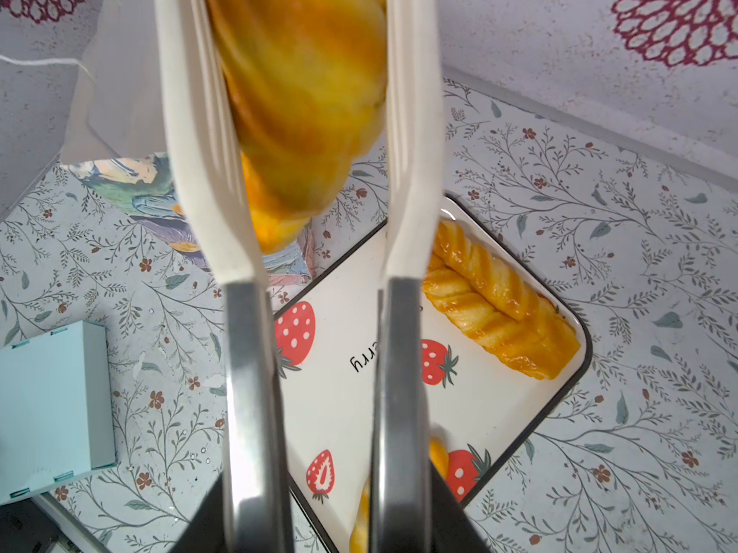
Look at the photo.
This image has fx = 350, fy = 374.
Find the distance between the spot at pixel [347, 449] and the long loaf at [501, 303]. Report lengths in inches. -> Approx. 9.0in
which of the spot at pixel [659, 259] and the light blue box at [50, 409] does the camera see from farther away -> The spot at pixel [659, 259]
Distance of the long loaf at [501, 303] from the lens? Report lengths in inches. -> Approx. 16.1in
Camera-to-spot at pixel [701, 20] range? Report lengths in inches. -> Approx. 15.8in
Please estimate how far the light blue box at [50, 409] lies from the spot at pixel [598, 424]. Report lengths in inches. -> Approx. 23.2in
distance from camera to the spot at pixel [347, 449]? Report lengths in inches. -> Approx. 15.1in
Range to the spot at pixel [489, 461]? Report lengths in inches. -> Approx. 15.0in
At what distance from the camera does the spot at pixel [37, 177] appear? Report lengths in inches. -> Approx. 18.3in
